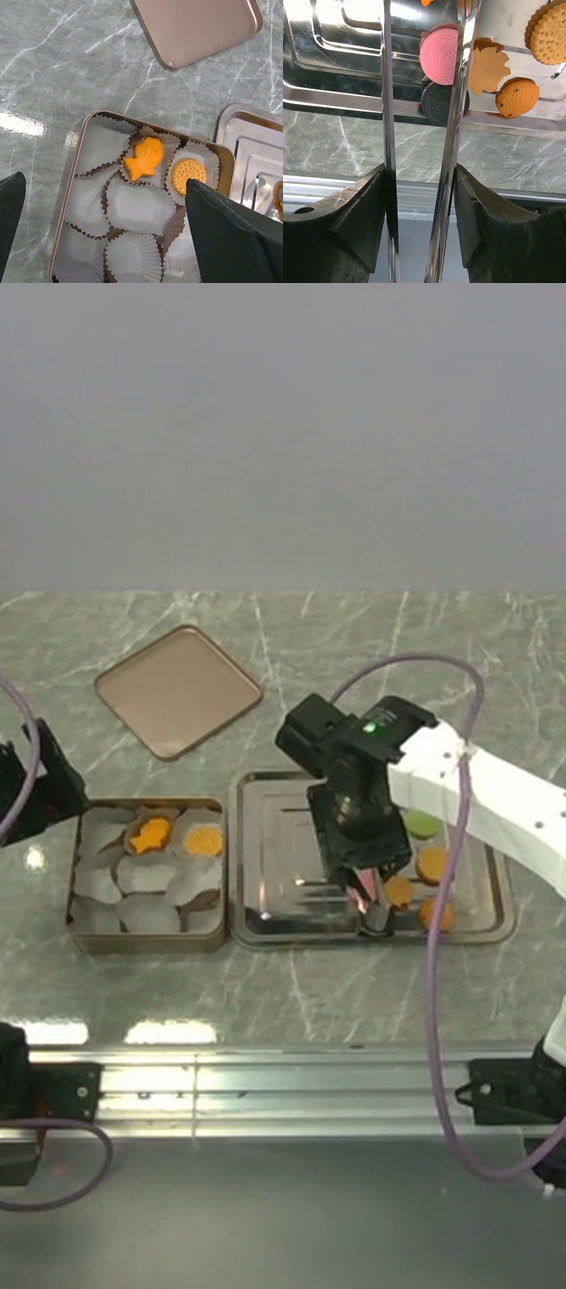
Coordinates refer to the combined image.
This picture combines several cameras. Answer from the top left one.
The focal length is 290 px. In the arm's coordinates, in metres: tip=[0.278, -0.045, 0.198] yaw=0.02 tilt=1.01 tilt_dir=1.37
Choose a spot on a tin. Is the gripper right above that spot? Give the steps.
Tin: at (66, 189)
Going straight down, the gripper lands at: (57, 179)
Gap right in the image ≈ 0.003 m
Gap up in the image ≈ -0.009 m
Image right, in the arm's axes = (cos(yaw), sin(yaw)) = (cos(0.02), sin(0.02)) = (1.000, 0.020)
Image up, in the arm's axes = (-sin(yaw), cos(yaw)) = (-0.020, 1.000)
Move = gap right × image right + gap up × image up = 0.003 × (1.000, 0.020) + (-0.009) × (-0.020, 1.000) = (0.003, -0.009) m
New position = tip + move = (0.278, -0.045) + (0.003, -0.009) = (0.281, -0.054) m
Length of the move = √(0.003² + (-0.009)²) = 0.009 m
Lined up (within 0.02 m)? 0.009 < 0.02, so yes
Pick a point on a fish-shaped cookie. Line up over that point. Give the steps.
Fish-shaped cookie: at (144, 158)
Going straight down, the gripper lands at: (57, 179)
Gap right in the image ≈ 0.097 m
Gap up in the image ≈ 0.026 m
Image right, in the arm's axes = (cos(yaw), sin(yaw)) = (cos(0.02), sin(0.02)) = (1.000, 0.020)
Image up, in the arm's axes = (-sin(yaw), cos(yaw)) = (-0.020, 1.000)
Move = gap right × image right + gap up × image up = 0.097 × (1.000, 0.020) + 0.026 × (-0.020, 1.000) = (0.096, 0.028) m
New position = tip + move = (0.278, -0.045) + (0.096, 0.028) = (0.374, -0.017) m
Length of the move = √(0.096² + 0.028²) = 0.100 m
Lined up before moving (within 0.02 m)? 0.100 ≥ 0.02, so no
